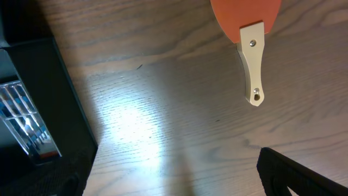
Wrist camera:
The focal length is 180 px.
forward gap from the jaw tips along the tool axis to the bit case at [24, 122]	137 millimeters
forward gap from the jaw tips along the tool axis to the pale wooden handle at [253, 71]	184 millimeters
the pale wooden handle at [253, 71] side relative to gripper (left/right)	right
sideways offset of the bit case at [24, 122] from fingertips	left by 210 millimeters
